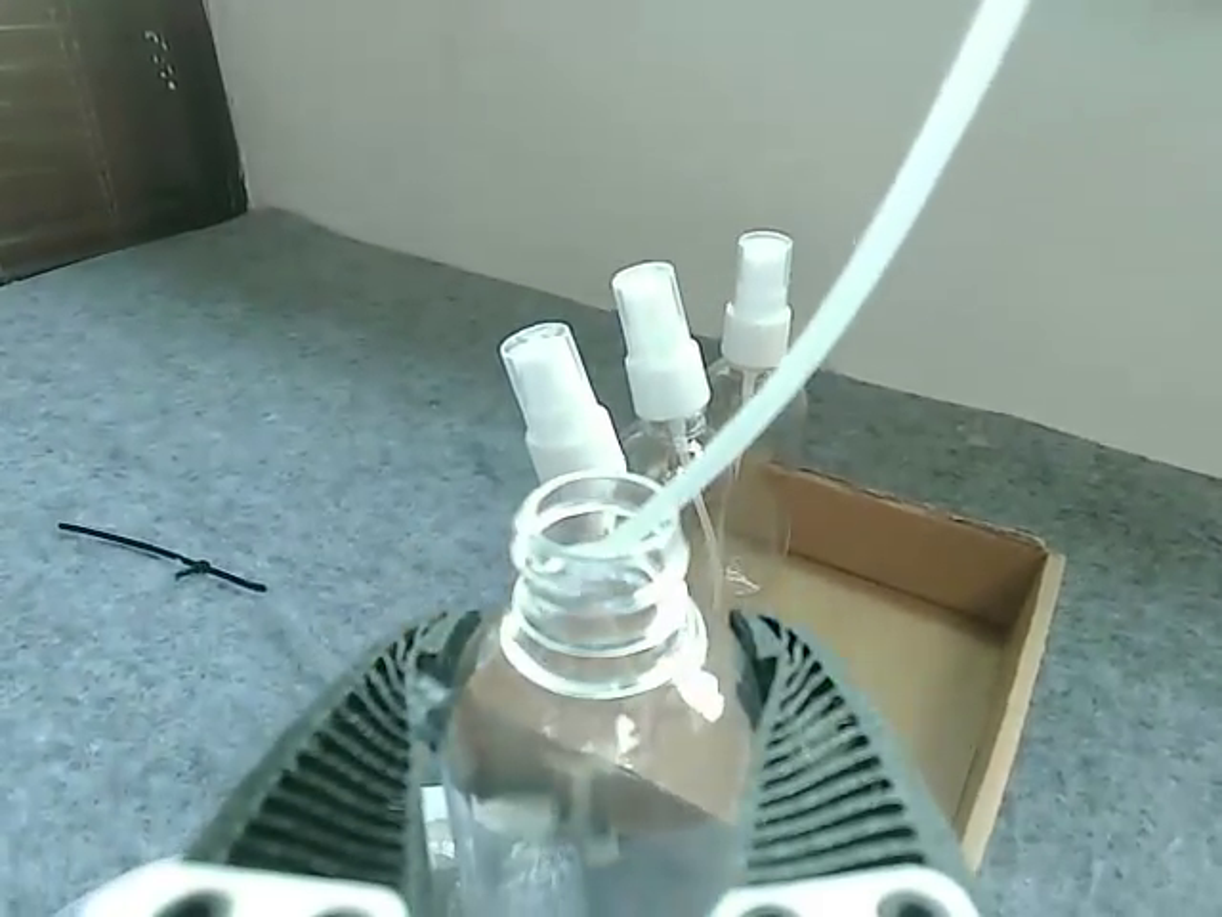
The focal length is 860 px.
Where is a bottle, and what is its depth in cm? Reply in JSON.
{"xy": [596, 707], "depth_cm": 10.7}
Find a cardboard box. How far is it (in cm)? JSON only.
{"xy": [930, 600], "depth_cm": 34.3}
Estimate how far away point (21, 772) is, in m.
0.272
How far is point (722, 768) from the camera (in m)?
0.108
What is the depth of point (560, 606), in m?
0.106
